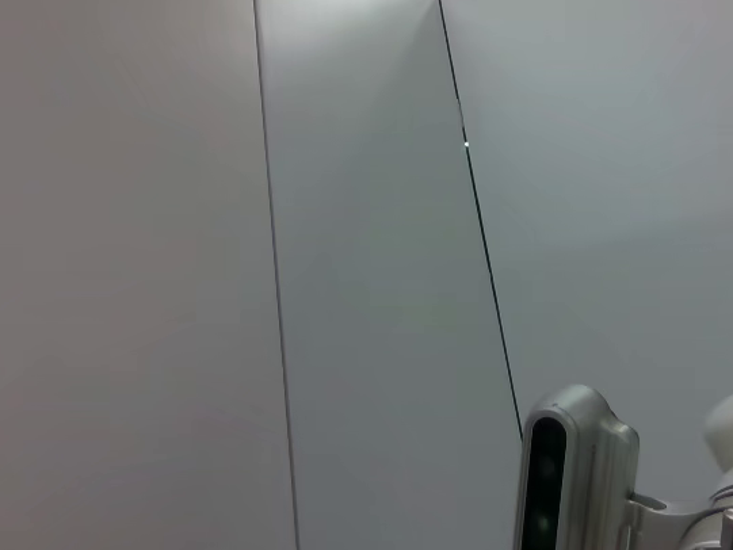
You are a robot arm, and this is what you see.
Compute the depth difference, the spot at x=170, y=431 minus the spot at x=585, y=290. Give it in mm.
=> -419mm
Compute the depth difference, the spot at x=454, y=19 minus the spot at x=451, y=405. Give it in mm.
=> 271mm
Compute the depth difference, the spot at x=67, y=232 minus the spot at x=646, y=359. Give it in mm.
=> -391mm
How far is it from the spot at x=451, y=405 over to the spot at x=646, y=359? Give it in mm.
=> 228mm
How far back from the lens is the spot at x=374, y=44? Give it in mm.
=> 1031mm
